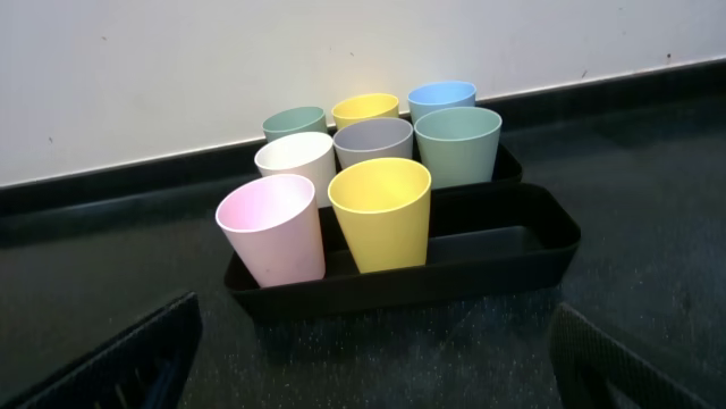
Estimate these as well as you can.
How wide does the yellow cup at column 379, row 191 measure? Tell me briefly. roughly 6 cm
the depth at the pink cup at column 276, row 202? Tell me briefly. The pink cup at column 276, row 202 sits about 30 cm away.
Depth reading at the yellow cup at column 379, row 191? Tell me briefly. The depth is 30 cm.
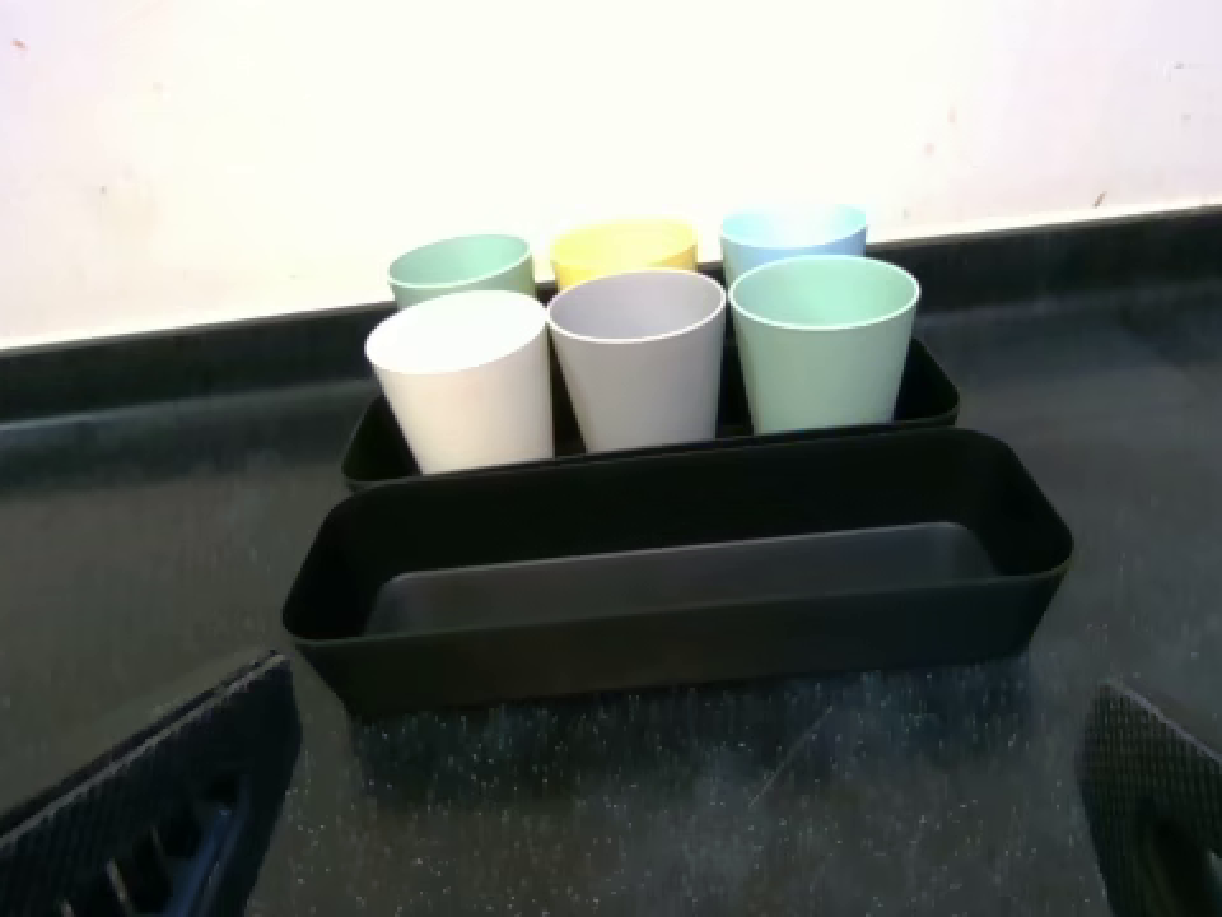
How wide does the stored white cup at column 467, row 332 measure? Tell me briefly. roughly 6 cm
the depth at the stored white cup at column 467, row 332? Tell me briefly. The stored white cup at column 467, row 332 sits about 36 cm away.
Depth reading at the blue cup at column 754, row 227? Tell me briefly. The depth is 41 cm.
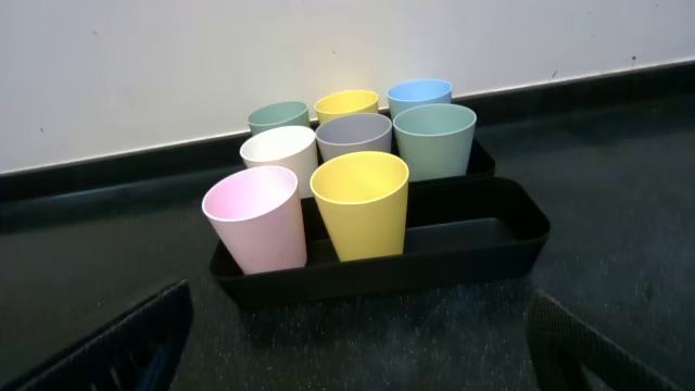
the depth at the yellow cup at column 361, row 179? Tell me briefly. The yellow cup at column 361, row 179 sits about 30 cm away.
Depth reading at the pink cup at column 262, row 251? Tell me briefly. The depth is 27 cm.
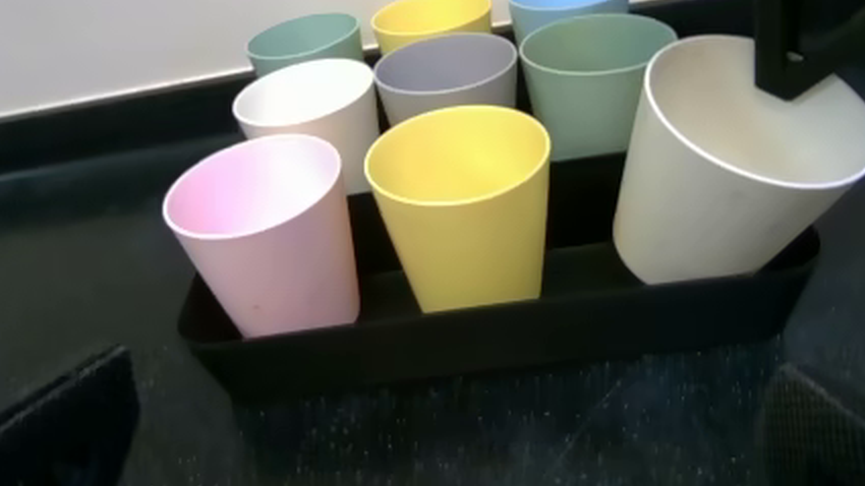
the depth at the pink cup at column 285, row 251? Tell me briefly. The pink cup at column 285, row 251 sits about 26 cm away.
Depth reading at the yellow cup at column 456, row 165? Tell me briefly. The depth is 30 cm.
